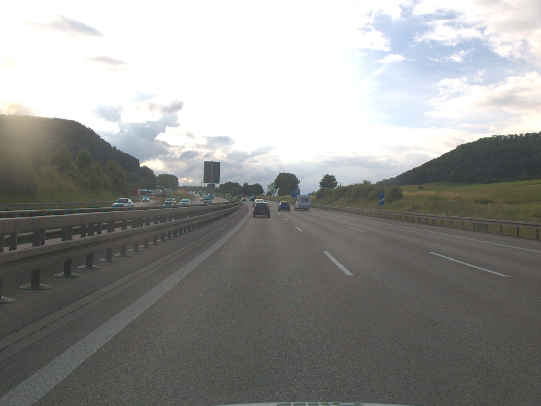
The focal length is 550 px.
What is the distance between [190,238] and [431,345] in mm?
16715

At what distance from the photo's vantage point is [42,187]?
72.4 meters

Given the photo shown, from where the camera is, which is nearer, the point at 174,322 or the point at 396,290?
the point at 174,322

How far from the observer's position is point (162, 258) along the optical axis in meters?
14.3

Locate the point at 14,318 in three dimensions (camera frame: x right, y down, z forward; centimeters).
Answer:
(-317, 136, 689)

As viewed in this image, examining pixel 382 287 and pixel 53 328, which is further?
pixel 382 287

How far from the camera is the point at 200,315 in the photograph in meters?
7.44

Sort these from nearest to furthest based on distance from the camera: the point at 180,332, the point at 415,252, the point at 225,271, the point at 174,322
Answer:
the point at 180,332, the point at 174,322, the point at 225,271, the point at 415,252

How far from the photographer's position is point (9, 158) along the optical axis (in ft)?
201

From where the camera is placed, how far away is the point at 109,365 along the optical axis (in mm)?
5058

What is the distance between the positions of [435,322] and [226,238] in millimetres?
16064

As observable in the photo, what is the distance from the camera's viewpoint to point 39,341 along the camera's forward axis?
235 inches

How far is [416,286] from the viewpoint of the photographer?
32.7 feet

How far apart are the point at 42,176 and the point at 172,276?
252 ft

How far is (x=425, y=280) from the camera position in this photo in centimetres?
1067

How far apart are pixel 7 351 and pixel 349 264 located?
30.2ft

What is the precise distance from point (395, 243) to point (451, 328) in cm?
1382

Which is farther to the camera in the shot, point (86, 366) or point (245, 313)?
point (245, 313)

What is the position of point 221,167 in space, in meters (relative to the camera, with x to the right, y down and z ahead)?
(-3.85, -2.65, 42.88)

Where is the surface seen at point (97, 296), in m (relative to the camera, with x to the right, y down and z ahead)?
(-2.71, 1.40, 8.69)

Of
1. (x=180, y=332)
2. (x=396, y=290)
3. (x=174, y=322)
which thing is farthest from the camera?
(x=396, y=290)

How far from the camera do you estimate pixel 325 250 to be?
17.1 m

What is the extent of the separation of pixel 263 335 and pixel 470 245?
50.3 feet
